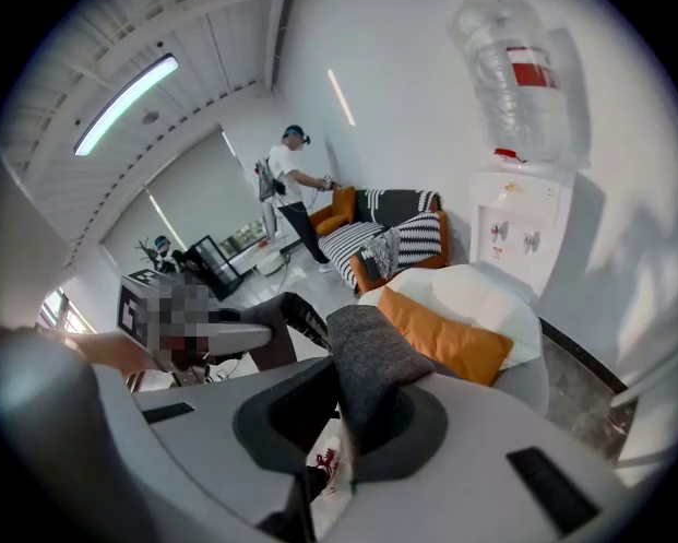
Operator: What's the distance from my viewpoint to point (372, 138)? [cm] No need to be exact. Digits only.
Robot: 101
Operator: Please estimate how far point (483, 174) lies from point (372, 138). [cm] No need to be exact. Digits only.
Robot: 100
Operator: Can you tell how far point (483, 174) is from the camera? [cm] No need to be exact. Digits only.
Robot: 33
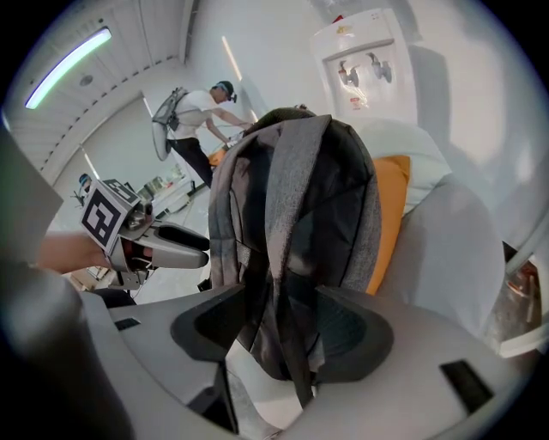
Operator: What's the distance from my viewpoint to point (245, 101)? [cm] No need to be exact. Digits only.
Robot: 107
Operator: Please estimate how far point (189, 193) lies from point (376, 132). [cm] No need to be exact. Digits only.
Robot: 304
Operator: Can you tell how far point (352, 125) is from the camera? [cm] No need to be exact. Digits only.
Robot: 27
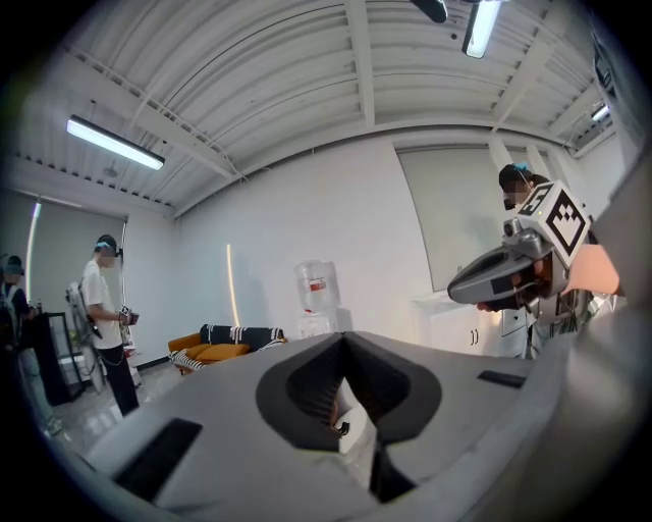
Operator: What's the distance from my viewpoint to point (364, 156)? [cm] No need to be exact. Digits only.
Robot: 151
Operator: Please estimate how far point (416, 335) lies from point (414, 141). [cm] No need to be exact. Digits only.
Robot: 214
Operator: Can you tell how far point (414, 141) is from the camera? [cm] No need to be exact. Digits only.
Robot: 143
